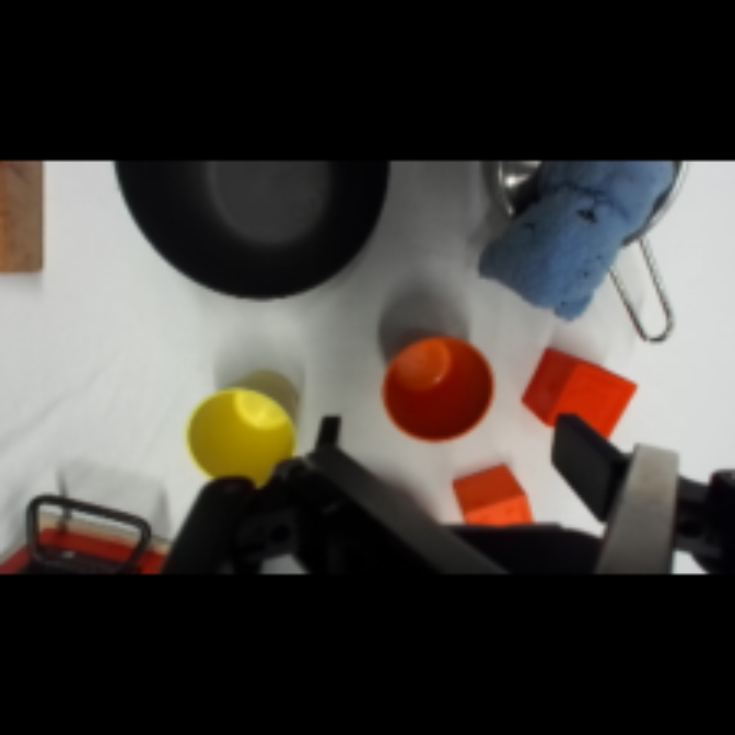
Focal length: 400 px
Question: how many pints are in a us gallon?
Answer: there are 8 pints in a us gallon.

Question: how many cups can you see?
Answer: two cups

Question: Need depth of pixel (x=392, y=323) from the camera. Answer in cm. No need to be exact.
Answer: 34 cm.

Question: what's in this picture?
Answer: a white surface seen from above with a black pan or bowl, a yellow cup, an orange cup, two red-orange blocks, a blue cloth-like item over a metal container, and parts of a black gripper.

